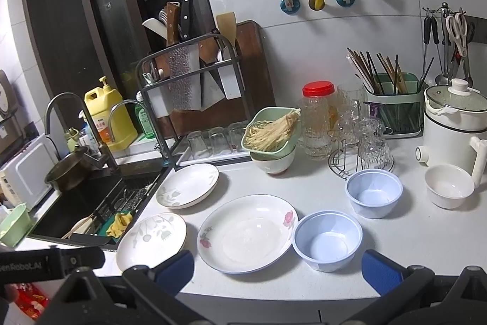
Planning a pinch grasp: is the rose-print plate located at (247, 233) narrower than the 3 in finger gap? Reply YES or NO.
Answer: NO.
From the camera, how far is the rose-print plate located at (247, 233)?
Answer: Estimated at 51.7 cm.
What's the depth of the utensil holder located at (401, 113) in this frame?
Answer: Close to 65.8 cm.
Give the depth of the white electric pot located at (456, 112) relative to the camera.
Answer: Approximately 42.4 cm.
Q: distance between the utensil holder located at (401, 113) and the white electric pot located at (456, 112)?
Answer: Looks like 24.0 cm.
